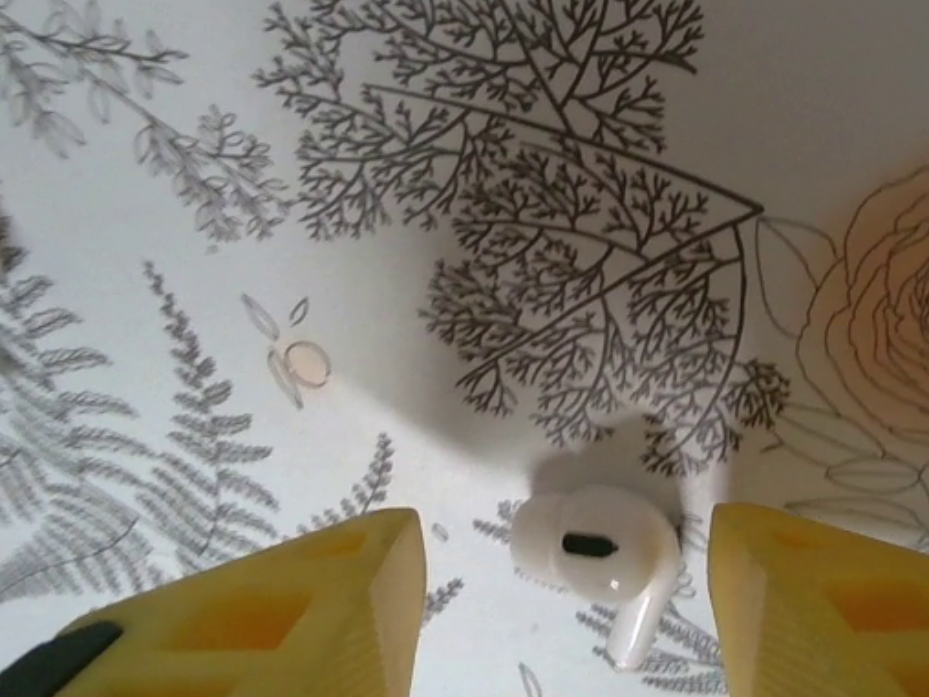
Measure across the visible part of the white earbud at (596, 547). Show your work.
Physical size ≈ 2.4 cm
Opposite edges: (545, 495), (662, 613)
Size in pixels = √((662 - 545)² + (613 - 495)²) = 166 px
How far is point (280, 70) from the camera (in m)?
0.090
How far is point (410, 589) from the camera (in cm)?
8.7
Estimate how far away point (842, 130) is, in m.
0.079
